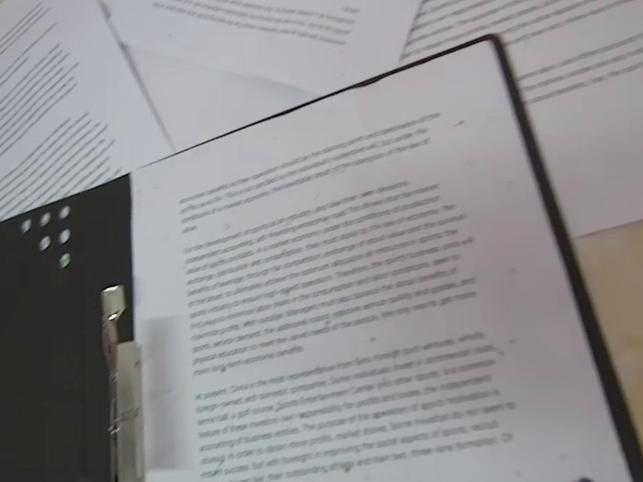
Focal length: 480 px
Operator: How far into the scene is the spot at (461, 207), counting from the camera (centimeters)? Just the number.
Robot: 21.6
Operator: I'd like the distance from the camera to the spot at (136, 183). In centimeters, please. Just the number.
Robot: 28.2
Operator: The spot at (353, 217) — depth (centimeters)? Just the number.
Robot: 23.2
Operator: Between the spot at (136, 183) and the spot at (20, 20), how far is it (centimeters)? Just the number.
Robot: 19.1
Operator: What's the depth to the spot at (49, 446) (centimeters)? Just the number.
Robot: 25.8
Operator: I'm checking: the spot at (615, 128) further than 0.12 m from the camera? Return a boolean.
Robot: true
